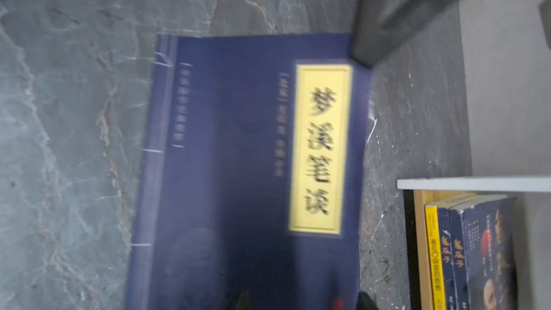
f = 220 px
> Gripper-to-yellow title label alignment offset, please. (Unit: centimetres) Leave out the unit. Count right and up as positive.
1, 5
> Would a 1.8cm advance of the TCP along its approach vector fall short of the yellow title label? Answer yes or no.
yes
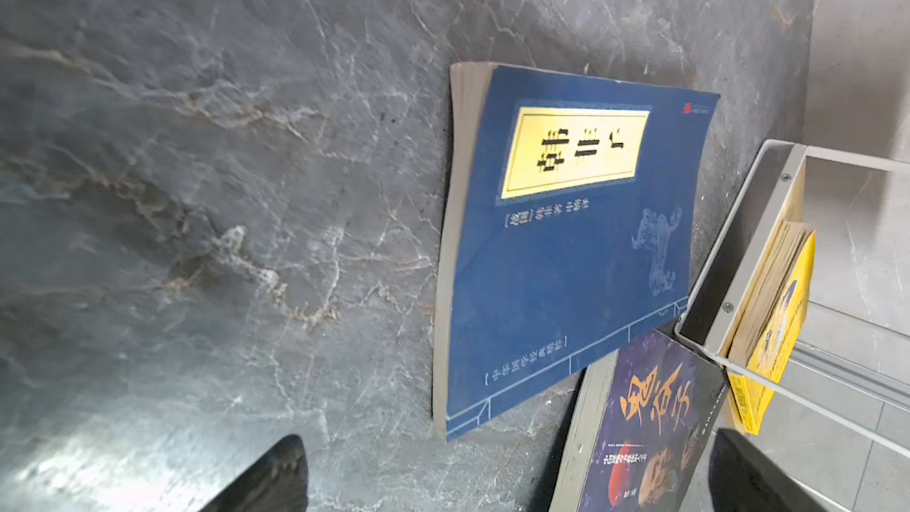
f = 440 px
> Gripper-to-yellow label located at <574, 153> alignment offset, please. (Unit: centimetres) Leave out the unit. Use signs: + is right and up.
3, 3
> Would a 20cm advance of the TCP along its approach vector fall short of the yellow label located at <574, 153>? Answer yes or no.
no
